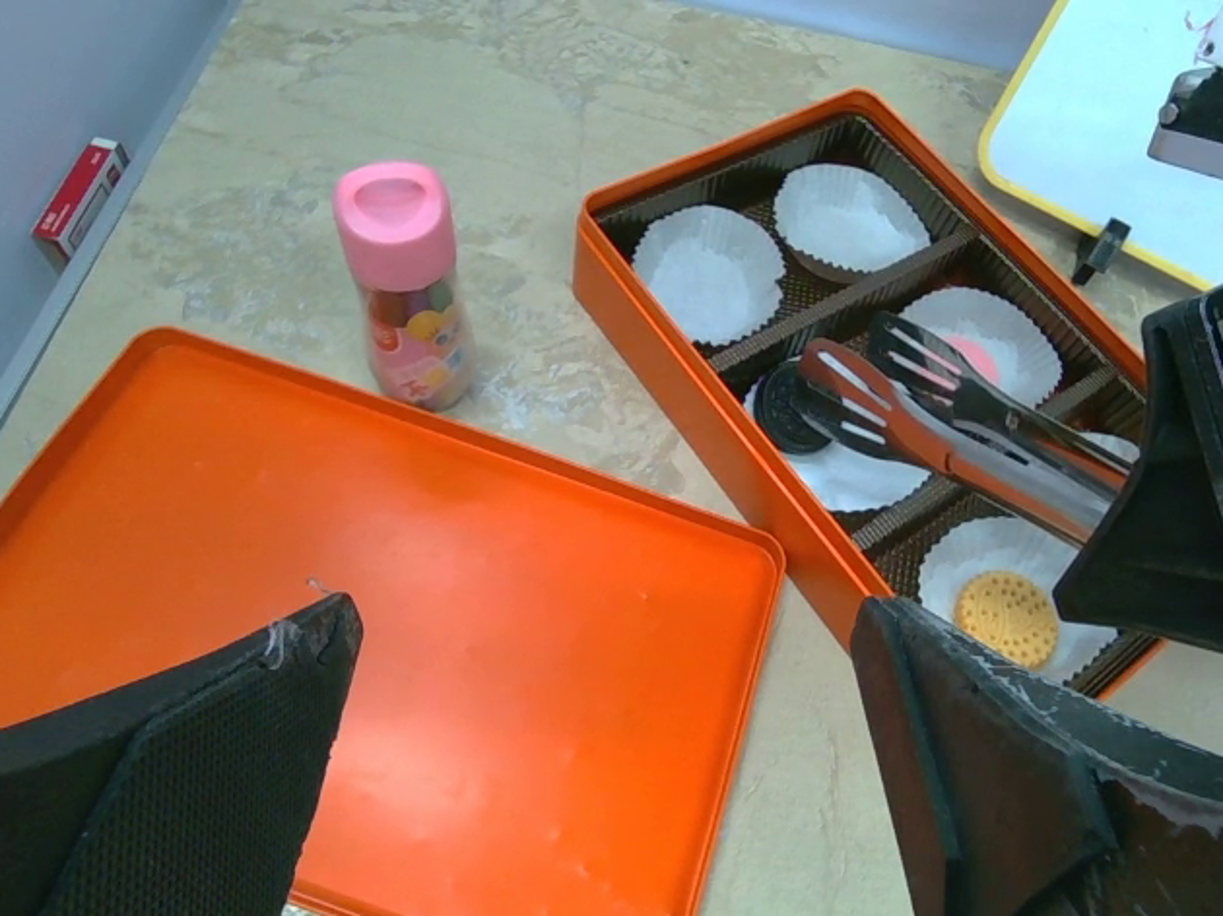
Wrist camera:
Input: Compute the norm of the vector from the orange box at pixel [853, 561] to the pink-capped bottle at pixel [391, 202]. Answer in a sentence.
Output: The distance from the orange box at pixel [853, 561] to the pink-capped bottle at pixel [391, 202] is 225 mm.
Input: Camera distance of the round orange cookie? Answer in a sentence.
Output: The camera sees the round orange cookie at a depth of 385 mm.
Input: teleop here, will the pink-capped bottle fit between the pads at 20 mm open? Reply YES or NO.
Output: NO
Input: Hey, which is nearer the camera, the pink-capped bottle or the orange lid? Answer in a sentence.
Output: Between the orange lid and the pink-capped bottle, the nearer to the camera turns out to be the pink-capped bottle.
